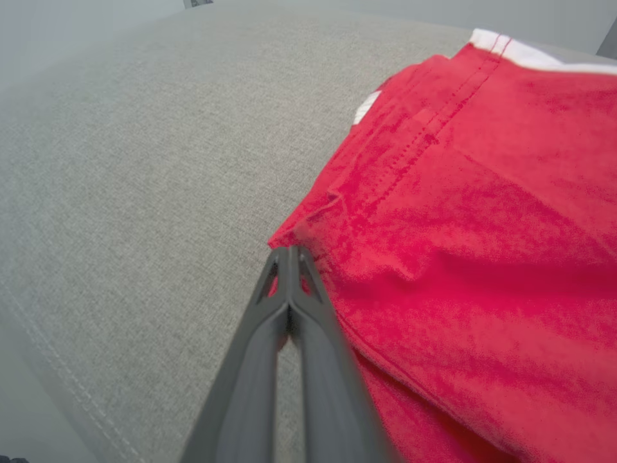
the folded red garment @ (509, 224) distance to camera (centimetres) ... 11.2
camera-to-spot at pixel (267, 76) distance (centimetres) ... 27.1
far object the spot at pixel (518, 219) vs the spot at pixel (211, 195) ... spot at pixel (211, 195)
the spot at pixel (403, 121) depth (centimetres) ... 13.0
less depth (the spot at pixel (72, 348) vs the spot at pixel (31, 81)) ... spot at pixel (72, 348)
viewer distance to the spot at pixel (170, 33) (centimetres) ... 37.4
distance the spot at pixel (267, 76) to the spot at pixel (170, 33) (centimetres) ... 20.4
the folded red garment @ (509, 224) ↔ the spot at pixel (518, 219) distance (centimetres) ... 0.3
